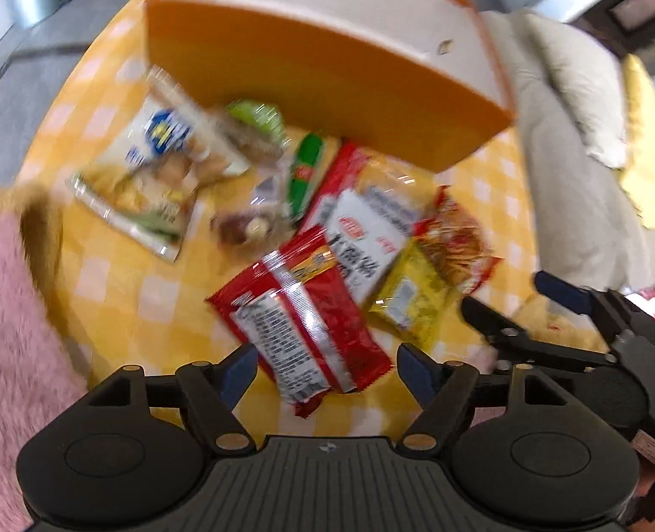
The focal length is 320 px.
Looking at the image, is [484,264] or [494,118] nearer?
[494,118]

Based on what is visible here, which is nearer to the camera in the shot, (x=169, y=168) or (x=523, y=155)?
(x=169, y=168)

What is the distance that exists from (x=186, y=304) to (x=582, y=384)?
0.769 ft

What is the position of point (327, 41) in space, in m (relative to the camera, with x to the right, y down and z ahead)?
(0.000, -0.140, 0.162)

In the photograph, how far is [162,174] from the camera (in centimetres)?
18.5

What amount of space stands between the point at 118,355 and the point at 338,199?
0.20m

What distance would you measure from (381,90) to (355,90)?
1.9 centimetres

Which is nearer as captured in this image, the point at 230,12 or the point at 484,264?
the point at 230,12

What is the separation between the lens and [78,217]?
0.18 m

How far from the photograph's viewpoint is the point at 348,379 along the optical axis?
8.00 inches

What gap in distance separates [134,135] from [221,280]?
115mm

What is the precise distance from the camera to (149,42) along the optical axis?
15.2 cm

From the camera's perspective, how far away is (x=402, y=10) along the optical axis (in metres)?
0.28

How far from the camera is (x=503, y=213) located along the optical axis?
32.9 cm

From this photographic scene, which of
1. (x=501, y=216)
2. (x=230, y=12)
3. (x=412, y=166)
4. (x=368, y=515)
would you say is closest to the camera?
(x=368, y=515)

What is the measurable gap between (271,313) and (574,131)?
723mm

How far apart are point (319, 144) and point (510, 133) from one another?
0.32 m

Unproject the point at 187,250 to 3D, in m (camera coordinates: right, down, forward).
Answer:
(-0.098, -0.011, 0.209)

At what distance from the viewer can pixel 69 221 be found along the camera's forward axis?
0.585 feet

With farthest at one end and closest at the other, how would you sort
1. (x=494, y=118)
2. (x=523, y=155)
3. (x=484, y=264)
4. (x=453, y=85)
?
(x=523, y=155) > (x=484, y=264) > (x=494, y=118) > (x=453, y=85)

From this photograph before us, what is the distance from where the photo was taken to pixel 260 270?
19.5cm

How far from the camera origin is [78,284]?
0.17m

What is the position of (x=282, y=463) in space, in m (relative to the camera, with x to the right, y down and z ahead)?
(-0.009, 0.038, 0.052)
